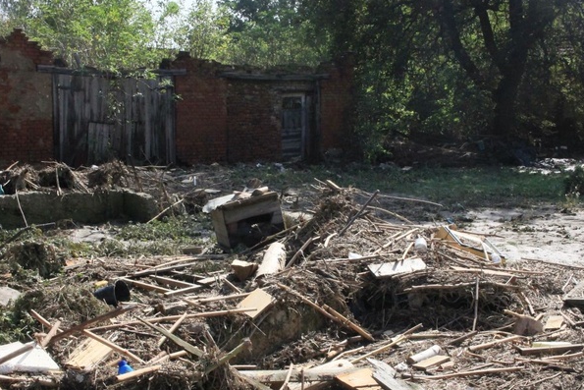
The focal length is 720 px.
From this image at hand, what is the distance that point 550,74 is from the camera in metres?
21.4

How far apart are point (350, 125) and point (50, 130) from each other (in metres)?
8.43

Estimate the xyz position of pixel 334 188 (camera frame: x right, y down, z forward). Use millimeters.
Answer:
(483, -78, 8227)

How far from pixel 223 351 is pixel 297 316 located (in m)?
0.89

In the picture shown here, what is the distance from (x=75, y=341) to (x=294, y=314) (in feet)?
5.99

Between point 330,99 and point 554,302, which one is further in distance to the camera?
point 330,99

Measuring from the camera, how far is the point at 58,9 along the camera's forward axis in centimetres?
2141

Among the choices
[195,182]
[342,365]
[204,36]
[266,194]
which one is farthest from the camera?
[204,36]

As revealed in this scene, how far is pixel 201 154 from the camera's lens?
61.4ft

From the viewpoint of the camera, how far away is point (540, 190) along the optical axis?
50.6 feet

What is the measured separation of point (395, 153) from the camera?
2090 centimetres

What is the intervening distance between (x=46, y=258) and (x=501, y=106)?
57.1 feet

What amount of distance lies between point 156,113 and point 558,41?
38.7ft

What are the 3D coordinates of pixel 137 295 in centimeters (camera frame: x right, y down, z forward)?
(-138, 90, 642)

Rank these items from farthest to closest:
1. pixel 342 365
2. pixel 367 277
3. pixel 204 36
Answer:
pixel 204 36 → pixel 367 277 → pixel 342 365

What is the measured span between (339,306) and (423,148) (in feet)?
50.9

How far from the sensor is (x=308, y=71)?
20.2 meters

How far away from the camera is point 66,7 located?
21.4m

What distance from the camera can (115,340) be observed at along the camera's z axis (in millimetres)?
5112

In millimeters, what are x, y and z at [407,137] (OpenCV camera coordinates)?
(3601, -1798, 22364)

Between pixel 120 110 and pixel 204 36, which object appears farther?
pixel 204 36

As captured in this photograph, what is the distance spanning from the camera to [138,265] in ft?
24.0

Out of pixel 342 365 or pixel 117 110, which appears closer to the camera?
pixel 342 365
